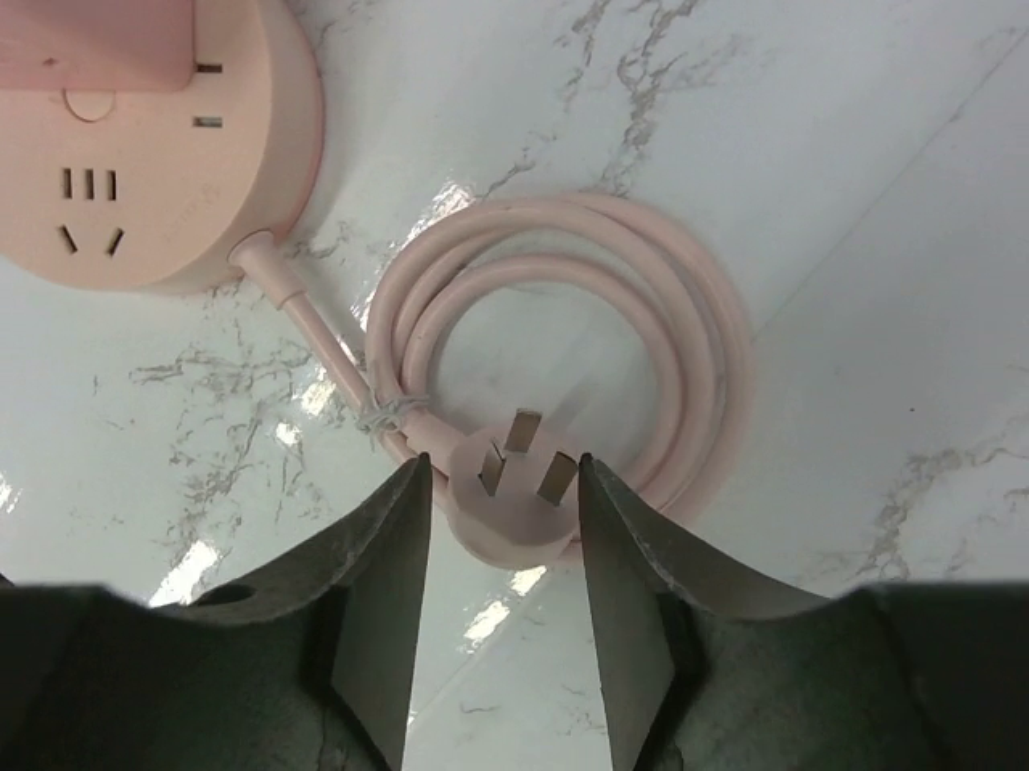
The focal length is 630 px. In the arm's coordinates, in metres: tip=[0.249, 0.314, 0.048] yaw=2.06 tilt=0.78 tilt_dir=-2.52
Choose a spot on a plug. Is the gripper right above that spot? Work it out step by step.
Plug: at (512, 513)
Spot straight below the gripper: (513, 458)
Offset right in the picture ≈ 0.001 m
Offset up in the picture ≈ -0.011 m
Picture right, in the arm's axes = (cos(yaw), sin(yaw)) = (cos(2.06), sin(2.06)) = (-0.470, 0.883)
Picture up, in the arm's axes = (-sin(yaw), cos(yaw)) = (-0.883, -0.470)
Move = offset right · picture right + offset up · picture up = 0.001 · (-0.470, 0.883) + (-0.011) · (-0.883, -0.470) = (0.009, 0.006) m
Target = tip + move = (0.249, 0.314) + (0.009, 0.006) = (0.258, 0.320) m
Length of the move = √(0.009² + 0.006²) = 0.011 m
Lined up (within 0.02 m)? 0.011 < 0.02, so yes
